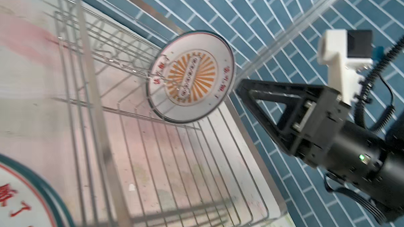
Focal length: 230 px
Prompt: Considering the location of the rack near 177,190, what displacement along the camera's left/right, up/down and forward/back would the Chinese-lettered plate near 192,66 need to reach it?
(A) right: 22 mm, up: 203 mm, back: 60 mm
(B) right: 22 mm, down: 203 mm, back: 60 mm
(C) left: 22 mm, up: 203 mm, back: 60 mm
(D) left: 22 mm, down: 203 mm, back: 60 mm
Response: (D)

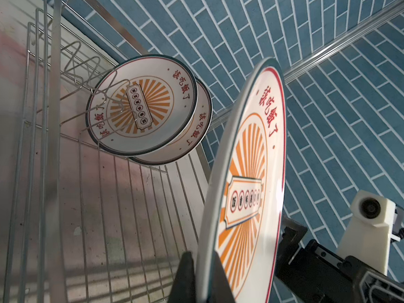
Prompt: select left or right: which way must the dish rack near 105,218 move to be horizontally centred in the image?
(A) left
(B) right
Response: (B)

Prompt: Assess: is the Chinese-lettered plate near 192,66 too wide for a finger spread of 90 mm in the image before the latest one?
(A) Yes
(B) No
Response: (A)

